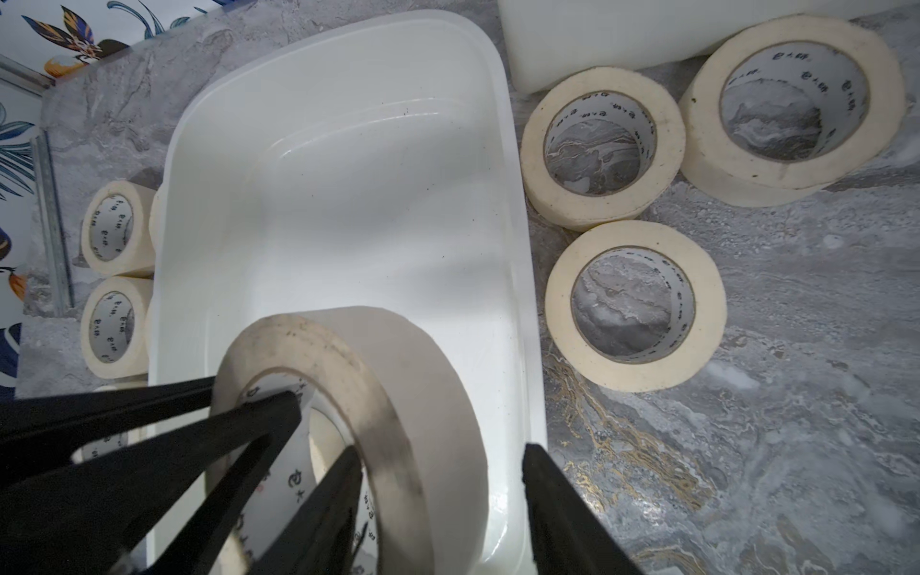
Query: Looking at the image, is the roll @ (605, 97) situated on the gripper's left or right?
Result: right
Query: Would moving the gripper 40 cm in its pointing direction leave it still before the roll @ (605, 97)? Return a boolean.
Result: false
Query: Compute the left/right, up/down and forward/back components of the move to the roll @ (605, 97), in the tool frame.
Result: right: 12.7 cm, up: 9.6 cm and forward: 23.2 cm
